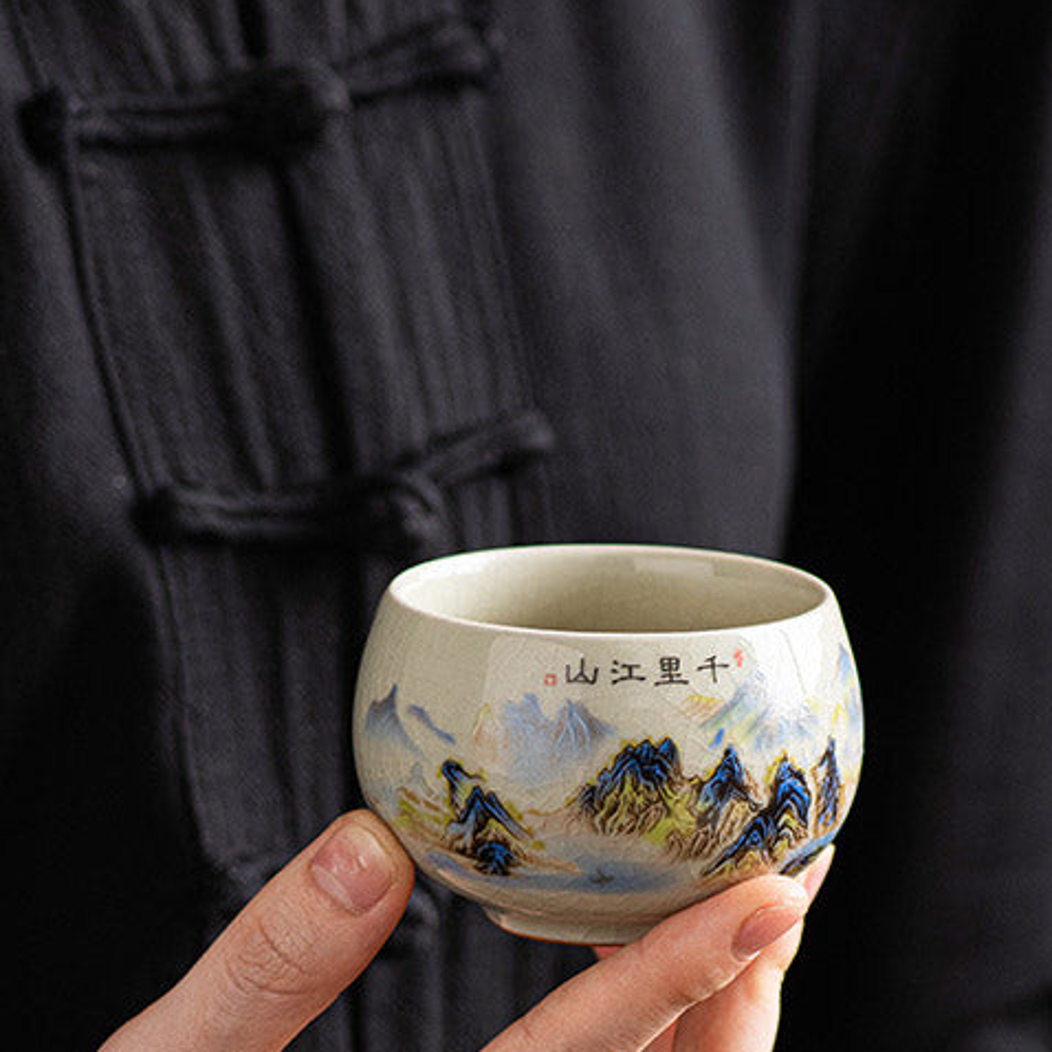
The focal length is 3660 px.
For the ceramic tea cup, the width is 3.0in.
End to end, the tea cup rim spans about 2.8in.
